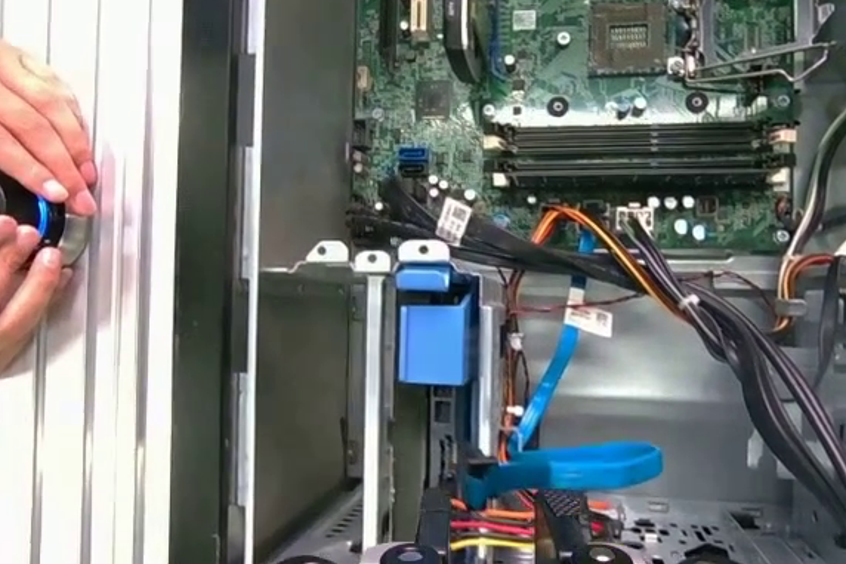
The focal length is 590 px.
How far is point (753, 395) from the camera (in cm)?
22.4
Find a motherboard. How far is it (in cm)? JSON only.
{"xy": [598, 68], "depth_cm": 32.6}
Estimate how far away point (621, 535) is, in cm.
30.2
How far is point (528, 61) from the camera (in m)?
0.34
